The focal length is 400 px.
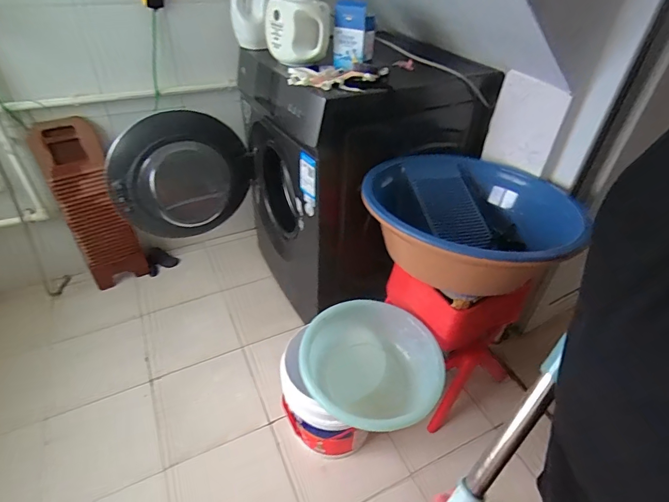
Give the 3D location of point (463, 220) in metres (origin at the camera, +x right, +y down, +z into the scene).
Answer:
(0.330, -0.077, 1.023)

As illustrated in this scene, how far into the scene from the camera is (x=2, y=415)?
1.311 metres

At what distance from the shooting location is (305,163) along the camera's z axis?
1.031m

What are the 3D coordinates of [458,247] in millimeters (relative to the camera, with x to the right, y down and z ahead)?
(235, -6, 757)

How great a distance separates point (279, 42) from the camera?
1070mm

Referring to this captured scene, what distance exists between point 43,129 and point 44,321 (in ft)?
2.291

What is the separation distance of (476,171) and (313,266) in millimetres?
641

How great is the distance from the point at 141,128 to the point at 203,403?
89.6cm

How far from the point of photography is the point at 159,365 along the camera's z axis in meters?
1.416

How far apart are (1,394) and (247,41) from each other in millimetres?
1422

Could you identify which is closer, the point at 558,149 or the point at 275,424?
the point at 558,149

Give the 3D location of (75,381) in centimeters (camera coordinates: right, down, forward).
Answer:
(-89.7, 45.3, 138.2)

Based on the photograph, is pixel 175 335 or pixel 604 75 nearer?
pixel 604 75

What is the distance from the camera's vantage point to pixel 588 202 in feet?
3.579

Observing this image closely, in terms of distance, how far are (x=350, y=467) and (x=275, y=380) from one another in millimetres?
418

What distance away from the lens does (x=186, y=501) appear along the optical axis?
103.6cm

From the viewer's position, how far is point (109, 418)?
1233mm

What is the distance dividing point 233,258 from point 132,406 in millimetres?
750

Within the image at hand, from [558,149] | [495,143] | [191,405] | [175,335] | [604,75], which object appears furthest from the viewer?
[175,335]

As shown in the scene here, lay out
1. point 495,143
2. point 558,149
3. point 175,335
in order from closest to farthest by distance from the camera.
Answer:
point 558,149, point 495,143, point 175,335

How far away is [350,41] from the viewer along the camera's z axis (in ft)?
3.407

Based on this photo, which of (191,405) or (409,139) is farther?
(191,405)

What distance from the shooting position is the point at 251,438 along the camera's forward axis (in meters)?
1.170
